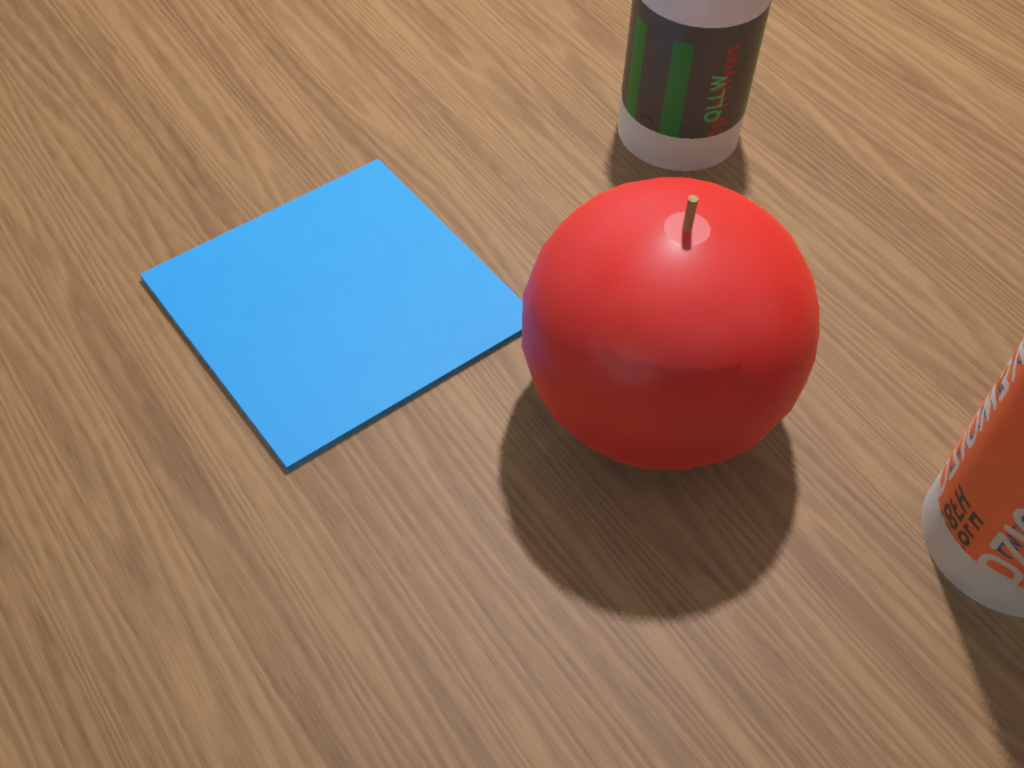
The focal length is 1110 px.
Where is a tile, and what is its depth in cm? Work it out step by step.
Position in the image: (335, 309)
Edges: (213, 373), (452, 232)
Size in pixels = sqrt((452 - 213)^2 + (373 - 232)^2) = 277 px
True size: about 9.3 cm
Depth = focal length * true size / size in pixels = 1110 * 9.3 / 277 = 37.3 cm
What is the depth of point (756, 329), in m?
0.270
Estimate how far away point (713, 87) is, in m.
0.369
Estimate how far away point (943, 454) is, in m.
0.327
